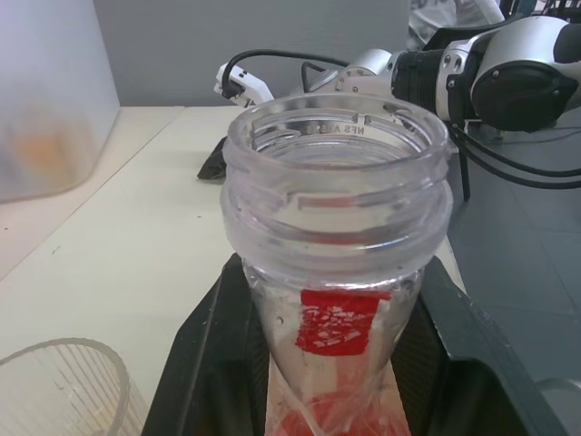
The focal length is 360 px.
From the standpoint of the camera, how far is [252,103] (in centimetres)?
41.7

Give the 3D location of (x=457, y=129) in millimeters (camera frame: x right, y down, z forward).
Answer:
(140, -73, 300)

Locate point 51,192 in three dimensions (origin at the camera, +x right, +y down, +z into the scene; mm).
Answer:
(-284, -28, 422)

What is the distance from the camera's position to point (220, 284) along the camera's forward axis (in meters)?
0.07

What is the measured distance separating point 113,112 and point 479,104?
1.710 ft

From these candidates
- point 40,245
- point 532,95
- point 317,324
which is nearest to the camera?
point 317,324

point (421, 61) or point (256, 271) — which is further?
point (421, 61)

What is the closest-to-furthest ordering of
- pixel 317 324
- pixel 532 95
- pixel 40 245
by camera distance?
pixel 317 324
pixel 532 95
pixel 40 245

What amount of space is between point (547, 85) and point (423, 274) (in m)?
0.25

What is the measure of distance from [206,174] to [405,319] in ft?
1.26

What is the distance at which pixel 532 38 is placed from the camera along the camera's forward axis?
0.24m

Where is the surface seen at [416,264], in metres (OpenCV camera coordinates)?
(0.021, 0.008, 0.060)

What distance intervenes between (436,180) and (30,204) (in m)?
0.47

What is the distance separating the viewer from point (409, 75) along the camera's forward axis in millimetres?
301

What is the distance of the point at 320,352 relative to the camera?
0.06 m

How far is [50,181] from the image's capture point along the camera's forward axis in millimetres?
416

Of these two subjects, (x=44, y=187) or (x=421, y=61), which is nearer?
(x=421, y=61)

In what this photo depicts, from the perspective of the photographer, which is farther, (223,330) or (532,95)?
(532,95)

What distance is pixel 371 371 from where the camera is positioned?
6.8cm

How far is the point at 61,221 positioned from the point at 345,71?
32.7cm

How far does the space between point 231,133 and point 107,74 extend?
561mm

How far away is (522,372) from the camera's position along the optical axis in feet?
0.18

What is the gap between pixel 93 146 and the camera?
41.7 cm
